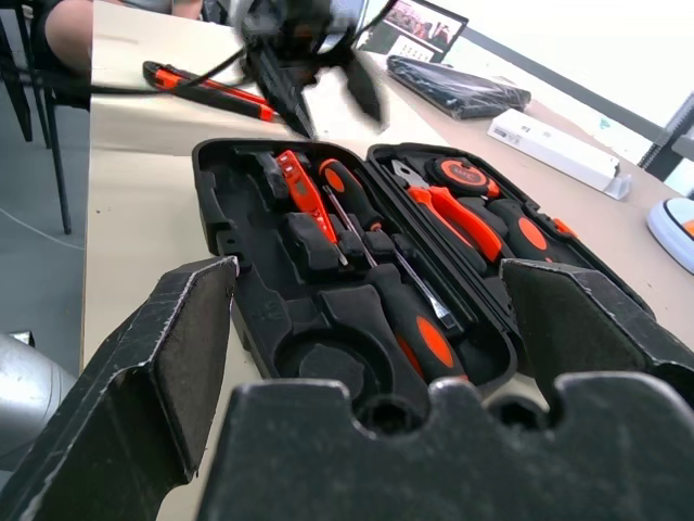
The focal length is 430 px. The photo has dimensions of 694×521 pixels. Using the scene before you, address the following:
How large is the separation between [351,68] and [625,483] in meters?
0.321

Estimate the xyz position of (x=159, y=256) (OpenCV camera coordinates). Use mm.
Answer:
(-110, -1, 259)

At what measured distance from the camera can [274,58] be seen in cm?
28.4

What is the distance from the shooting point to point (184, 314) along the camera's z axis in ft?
0.223

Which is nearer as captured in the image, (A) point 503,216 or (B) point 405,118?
(A) point 503,216

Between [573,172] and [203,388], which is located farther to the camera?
[573,172]

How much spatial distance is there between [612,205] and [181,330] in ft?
1.989

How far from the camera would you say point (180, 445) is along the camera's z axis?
0.064 metres

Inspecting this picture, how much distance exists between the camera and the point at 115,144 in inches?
13.25

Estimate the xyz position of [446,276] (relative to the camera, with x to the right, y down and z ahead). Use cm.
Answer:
(6.9, 1.2, 27.9)

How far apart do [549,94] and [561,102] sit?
0.031 meters

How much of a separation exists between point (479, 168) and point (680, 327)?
0.741 ft

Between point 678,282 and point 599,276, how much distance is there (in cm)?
46.0

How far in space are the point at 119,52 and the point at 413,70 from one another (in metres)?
0.425

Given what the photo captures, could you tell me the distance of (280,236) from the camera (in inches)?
11.34

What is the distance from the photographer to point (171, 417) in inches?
2.43

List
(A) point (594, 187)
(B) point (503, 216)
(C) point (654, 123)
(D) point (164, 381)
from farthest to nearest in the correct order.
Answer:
(C) point (654, 123)
(A) point (594, 187)
(B) point (503, 216)
(D) point (164, 381)

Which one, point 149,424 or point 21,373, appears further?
point 21,373

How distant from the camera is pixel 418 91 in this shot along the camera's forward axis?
2.174ft

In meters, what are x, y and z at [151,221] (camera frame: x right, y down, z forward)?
(-0.125, -0.024, 0.281)

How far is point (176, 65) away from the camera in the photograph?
49.8 cm

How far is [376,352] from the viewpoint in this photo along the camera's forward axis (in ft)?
0.728

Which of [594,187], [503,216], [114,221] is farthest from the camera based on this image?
[594,187]
